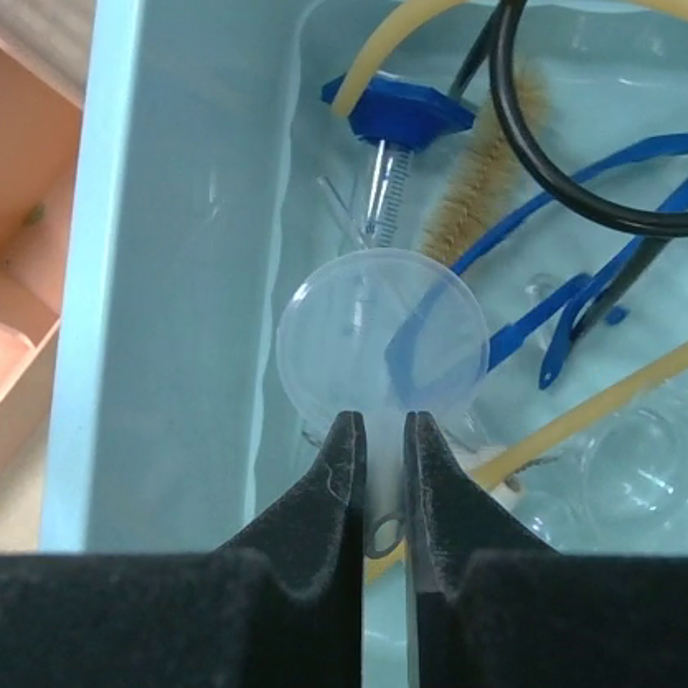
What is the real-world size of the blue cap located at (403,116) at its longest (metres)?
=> 0.043m.
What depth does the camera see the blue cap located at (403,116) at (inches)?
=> 10.0in.
